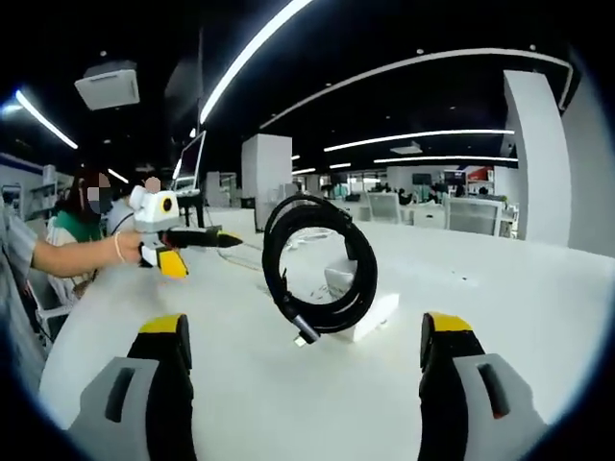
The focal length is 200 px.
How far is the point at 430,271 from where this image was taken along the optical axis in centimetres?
33.7

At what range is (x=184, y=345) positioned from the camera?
76 mm

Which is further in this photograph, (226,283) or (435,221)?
(435,221)

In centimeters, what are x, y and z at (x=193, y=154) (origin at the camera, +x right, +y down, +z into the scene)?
(-47.9, -32.5, 72.8)

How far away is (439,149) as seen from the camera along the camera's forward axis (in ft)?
13.034

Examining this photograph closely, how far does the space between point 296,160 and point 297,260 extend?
5.052 m

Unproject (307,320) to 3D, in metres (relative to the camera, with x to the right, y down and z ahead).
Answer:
(0.001, 0.064, 0.135)

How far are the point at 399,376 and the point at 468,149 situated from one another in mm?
5591

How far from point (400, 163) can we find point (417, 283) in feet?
16.525

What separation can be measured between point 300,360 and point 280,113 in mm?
4318

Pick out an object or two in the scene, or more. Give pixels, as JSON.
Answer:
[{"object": "coiled black cable", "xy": [321, 267]}]

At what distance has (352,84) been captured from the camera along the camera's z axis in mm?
2578

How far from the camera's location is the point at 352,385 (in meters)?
0.123

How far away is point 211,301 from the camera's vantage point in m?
0.259

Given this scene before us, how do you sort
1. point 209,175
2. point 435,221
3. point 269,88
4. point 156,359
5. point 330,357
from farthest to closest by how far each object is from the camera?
point 209,175 > point 269,88 > point 435,221 > point 330,357 > point 156,359

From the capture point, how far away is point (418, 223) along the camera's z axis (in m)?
2.032

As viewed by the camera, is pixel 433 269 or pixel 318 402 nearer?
pixel 318 402

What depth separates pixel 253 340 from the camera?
7.18 inches
